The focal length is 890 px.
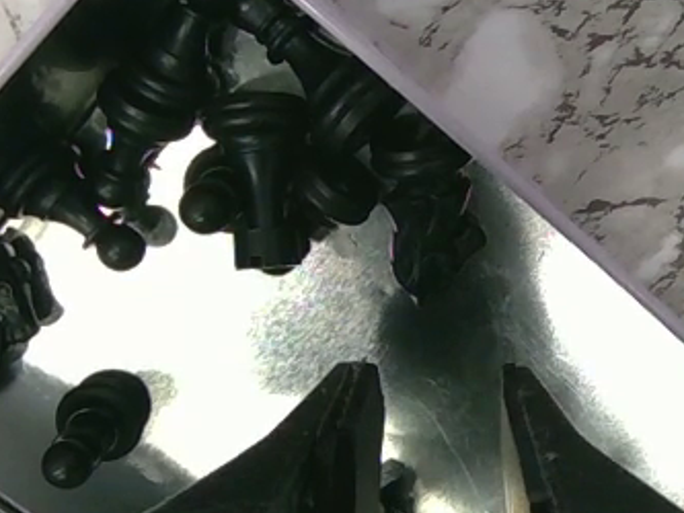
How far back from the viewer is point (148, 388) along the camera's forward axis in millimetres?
177

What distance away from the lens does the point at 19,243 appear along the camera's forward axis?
17.0 cm

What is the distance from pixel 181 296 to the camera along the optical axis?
0.565ft

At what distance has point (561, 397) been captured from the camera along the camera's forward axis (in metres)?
0.170

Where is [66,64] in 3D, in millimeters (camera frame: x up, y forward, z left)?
(27, 132, 38)

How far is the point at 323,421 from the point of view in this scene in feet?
0.376

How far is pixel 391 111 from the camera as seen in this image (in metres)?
0.145

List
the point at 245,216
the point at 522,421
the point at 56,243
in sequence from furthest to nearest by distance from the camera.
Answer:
the point at 56,243 > the point at 245,216 > the point at 522,421

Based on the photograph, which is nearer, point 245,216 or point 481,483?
point 245,216

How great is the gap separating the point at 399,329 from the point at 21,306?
0.067m

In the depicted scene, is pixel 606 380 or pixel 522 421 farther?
pixel 606 380

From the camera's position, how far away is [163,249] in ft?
0.558

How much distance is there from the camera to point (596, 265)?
0.158 m

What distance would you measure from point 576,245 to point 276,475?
0.269ft

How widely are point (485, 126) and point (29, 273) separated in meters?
0.086

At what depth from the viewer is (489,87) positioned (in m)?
0.157

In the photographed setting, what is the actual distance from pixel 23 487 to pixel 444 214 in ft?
0.329

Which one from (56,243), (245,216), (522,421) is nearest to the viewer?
(522,421)

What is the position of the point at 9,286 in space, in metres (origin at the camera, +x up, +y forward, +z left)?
(-0.005, 0.166, 0.057)

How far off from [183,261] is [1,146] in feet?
0.126

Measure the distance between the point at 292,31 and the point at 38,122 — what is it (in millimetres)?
42

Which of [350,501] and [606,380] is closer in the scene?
[350,501]

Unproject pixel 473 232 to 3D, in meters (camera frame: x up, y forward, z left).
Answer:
(0.004, 0.159, -0.024)
